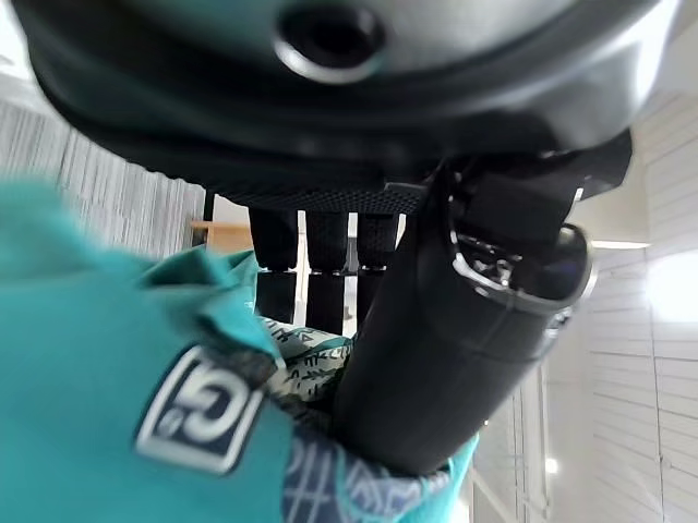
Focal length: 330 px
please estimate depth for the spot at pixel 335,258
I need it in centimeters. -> It's 14.7 centimeters away.
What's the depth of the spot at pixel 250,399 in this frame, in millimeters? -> Somewhere near 77 millimeters.
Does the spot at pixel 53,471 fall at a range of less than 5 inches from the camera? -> yes
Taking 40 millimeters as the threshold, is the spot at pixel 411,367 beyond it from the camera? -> yes
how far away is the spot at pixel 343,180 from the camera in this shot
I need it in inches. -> Looks like 2.7 inches.
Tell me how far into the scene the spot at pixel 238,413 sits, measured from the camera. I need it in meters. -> That's 0.075 meters.
